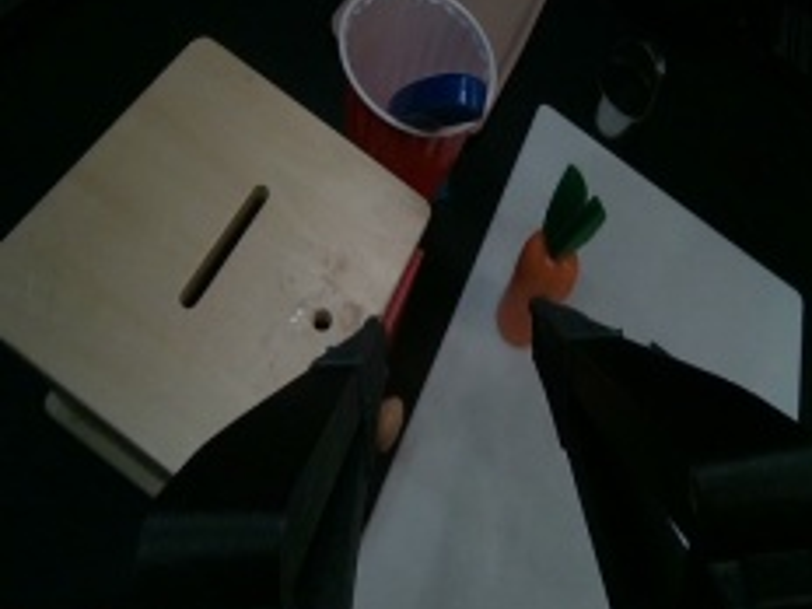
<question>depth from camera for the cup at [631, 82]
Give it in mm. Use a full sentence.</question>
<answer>The cup at [631, 82] is at a depth of 507 millimeters.</answer>
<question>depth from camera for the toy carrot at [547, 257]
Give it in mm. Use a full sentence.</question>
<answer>The toy carrot at [547, 257] is at a depth of 335 millimeters.</answer>
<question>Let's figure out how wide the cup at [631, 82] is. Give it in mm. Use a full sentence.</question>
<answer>The breadth of the cup at [631, 82] is about 49 millimeters.</answer>
